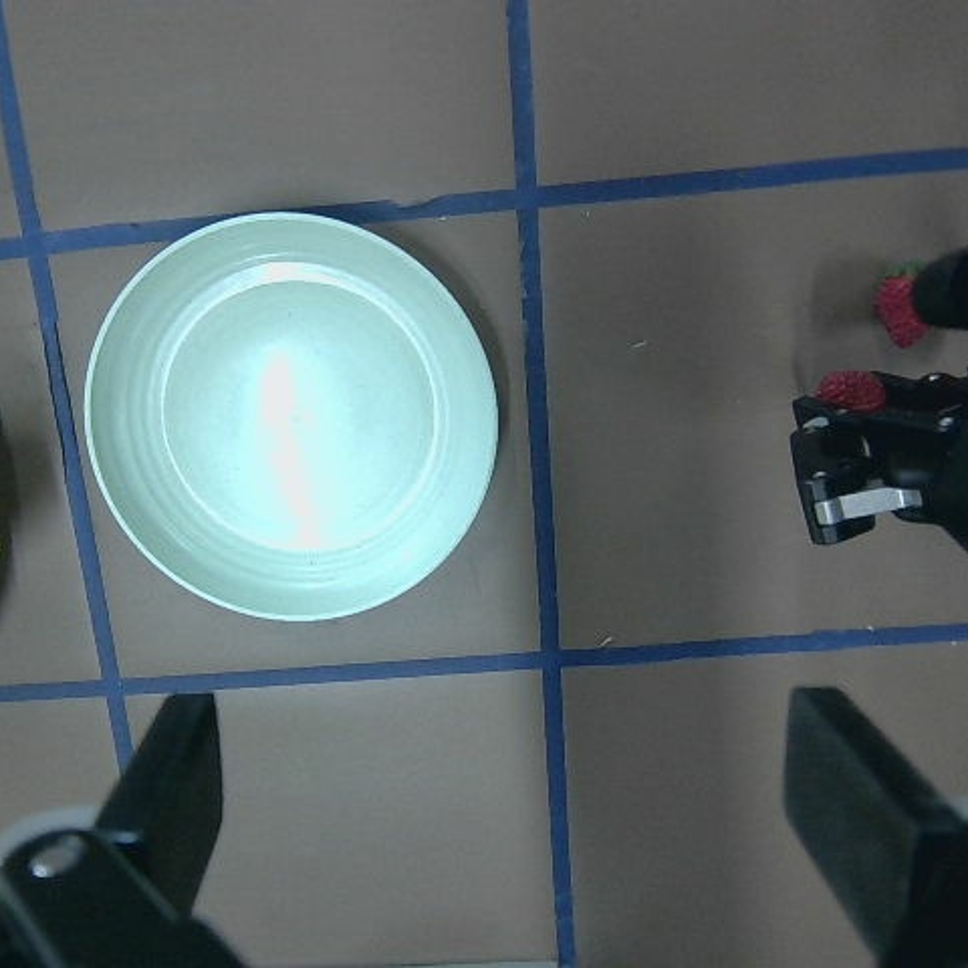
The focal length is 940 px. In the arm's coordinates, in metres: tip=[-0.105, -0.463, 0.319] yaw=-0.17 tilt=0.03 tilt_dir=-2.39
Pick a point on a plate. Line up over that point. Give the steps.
Plate: at (293, 408)
Going straight down, the gripper lands at: (482, 419)
Offset right in the image ~ -0.092 m
Offset up in the image ~ 0.005 m
Image right, in the arm's axes = (cos(yaw), sin(yaw)) = (cos(-0.17), sin(-0.17)) = (0.986, -0.169)
Image up, in the arm's axes = (-sin(yaw), cos(yaw)) = (0.169, 0.986)
Move = offset right * image right + offset up * image up = -0.092 * (0.986, -0.169) + 0.005 * (0.169, 0.986) = (-0.090, 0.020) m
Goal = tip + move = (-0.105, -0.463) + (-0.090, 0.020) = (-0.195, -0.443) m
Distance to move = sqrt((-0.090)**2 + 0.020**2) = 0.092 m
Lined up already (within 0.02 m)? 0.092 >= 0.02, so no
